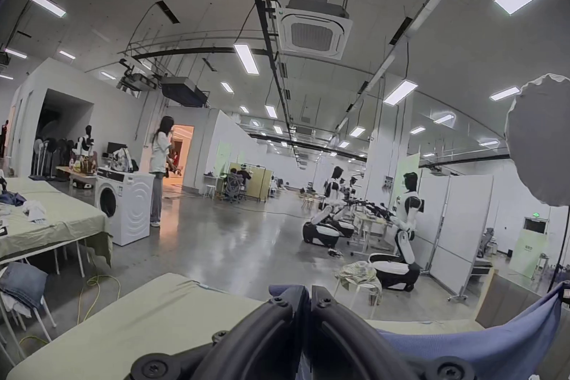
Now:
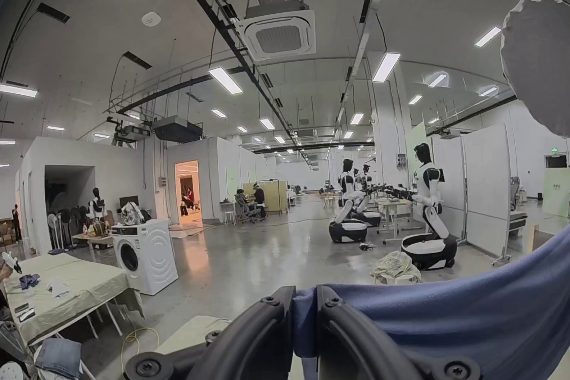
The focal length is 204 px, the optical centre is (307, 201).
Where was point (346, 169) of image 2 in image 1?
[334, 176]
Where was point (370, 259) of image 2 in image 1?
[335, 265]
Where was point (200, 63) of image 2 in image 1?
[227, 34]
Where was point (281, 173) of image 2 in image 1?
[268, 163]
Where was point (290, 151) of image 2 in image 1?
[283, 143]
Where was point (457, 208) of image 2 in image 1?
[428, 241]
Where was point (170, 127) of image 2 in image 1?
[177, 87]
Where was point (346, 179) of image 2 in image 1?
[332, 185]
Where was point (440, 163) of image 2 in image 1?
[423, 195]
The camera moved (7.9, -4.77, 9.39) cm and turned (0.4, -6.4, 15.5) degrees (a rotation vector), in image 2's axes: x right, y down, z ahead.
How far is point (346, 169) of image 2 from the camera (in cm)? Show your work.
In image 1: (334, 176)
Lens distortion: small
With the camera's turn undone = (334, 176) rotated by (-0.4, 6.4, -15.5) degrees = (350, 167)
Parallax in x = 350 − 346 = 4 px, too small to triangulate
Depth ≈ 385.8 cm
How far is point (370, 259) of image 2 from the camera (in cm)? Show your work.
In image 1: (335, 265)
Lens distortion: small
With the camera's turn undone = (335, 265) rotated by (-0.4, 6.4, -15.5) degrees = (375, 255)
Parallax in x = 375 − 370 = 5 px, too small to triangulate
Depth ≈ 283.3 cm
